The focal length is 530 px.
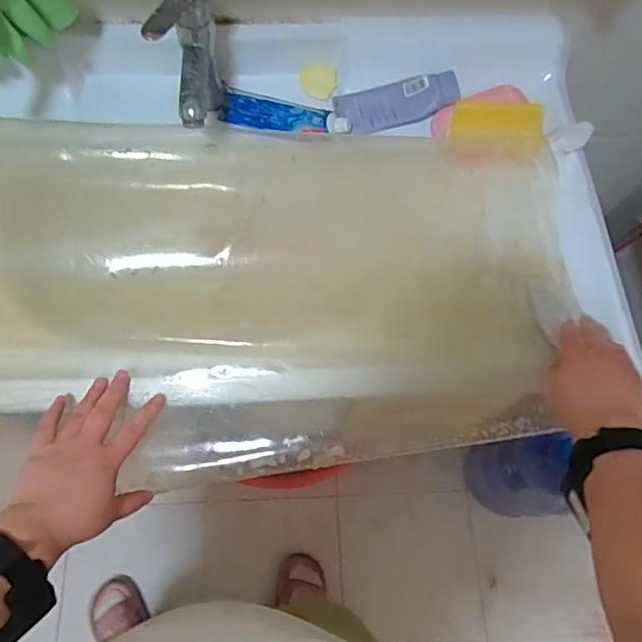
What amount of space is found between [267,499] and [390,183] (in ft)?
2.780

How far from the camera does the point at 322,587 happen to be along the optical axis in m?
1.120

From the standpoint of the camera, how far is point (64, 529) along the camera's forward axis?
425 millimetres

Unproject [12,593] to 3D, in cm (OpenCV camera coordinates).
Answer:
(-21.7, 19.1, 37.5)

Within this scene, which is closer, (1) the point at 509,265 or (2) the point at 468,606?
(1) the point at 509,265

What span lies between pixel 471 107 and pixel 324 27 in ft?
0.690

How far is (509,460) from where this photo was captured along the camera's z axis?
104.2 cm

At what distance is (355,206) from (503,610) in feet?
3.266

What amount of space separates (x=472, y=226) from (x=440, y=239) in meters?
0.040

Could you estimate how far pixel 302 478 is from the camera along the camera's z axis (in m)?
1.229

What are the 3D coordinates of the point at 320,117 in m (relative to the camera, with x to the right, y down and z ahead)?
(-0.001, -0.262, 0.691)

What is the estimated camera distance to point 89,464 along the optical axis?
0.463m

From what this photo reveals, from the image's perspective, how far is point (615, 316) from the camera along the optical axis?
59.1cm

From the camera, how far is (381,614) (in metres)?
1.167

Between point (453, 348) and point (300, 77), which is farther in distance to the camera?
point (300, 77)

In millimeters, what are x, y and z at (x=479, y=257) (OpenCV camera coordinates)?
(185, -74, 623)

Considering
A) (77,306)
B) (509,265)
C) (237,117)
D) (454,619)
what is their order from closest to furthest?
(77,306) < (509,265) < (237,117) < (454,619)

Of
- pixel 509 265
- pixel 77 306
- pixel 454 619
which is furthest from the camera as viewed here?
pixel 454 619

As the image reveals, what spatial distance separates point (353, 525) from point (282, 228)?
855mm

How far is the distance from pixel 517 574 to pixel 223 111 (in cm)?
108.8

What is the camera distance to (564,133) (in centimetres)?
64.3

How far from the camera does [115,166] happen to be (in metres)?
0.560

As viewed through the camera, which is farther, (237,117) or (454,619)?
(454,619)
